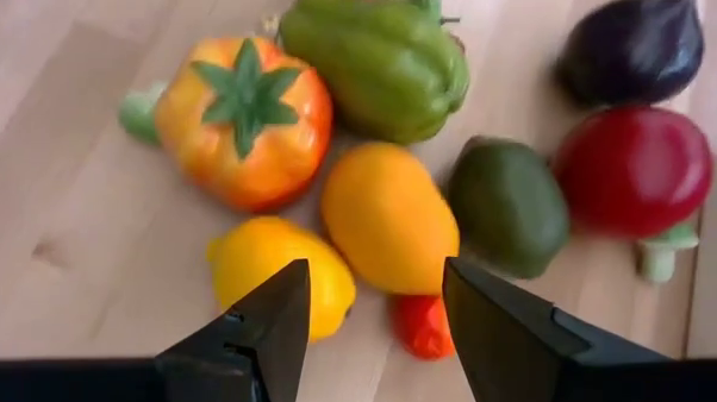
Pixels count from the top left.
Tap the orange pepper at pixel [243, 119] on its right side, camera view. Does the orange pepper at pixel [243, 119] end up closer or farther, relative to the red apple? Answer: Farther
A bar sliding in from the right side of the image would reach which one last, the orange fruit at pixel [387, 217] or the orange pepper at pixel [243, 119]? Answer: The orange pepper
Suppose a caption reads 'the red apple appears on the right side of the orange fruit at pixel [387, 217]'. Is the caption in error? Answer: No
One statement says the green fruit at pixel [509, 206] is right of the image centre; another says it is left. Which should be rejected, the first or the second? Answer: The second
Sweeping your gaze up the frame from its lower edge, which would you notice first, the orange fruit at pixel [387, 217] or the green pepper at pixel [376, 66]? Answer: The orange fruit
